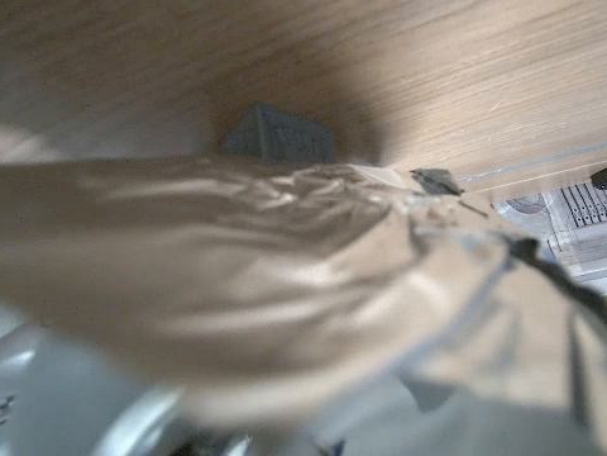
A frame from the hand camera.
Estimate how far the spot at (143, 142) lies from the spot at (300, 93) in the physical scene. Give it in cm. approx 9.5 centimetres
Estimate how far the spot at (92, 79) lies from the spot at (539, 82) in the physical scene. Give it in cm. approx 23.9 centimetres
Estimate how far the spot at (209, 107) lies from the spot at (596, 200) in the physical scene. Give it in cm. approx 69.7 centimetres
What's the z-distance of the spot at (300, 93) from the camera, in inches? Close to 5.8 inches.
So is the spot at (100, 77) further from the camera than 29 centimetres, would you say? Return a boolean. false
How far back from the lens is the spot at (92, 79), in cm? It's 12.6 centimetres away.
